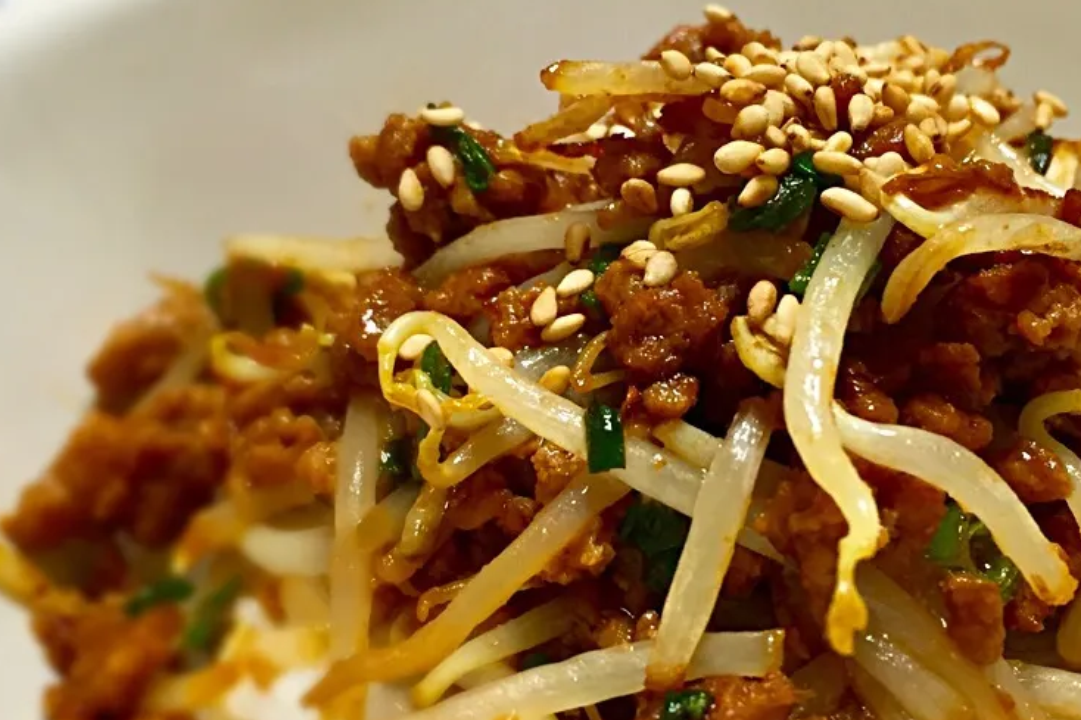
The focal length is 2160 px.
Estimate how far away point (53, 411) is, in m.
0.263
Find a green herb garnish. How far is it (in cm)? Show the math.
Pixel: (785, 198)
Edge pixels: (737, 231), (835, 175)
Apparent size = sqrt((835 - 737)^2 + (231 - 175)^2) = 113 px
Actual size: about 1.1 cm
Depth = focal length * actual size / apparent size = 2160 * 1.1 / 113 = 21.0 cm
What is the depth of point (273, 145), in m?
0.286
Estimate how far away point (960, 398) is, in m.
0.213
